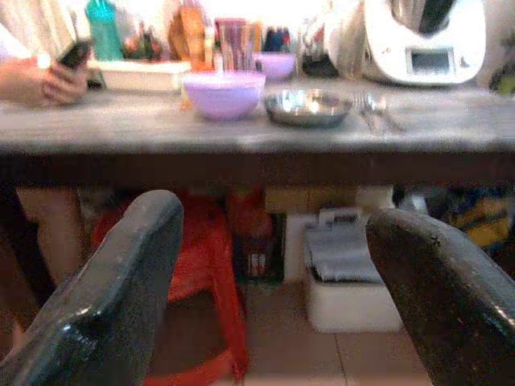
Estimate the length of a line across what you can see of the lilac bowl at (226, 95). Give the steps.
Physical size ≈ 12.7 cm
Edge pixels: (187, 95), (261, 95)
Size in the image = 261 − 187 = 74 px
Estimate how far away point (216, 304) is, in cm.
78.4
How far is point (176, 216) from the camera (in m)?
0.095
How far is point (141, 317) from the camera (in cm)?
6.9
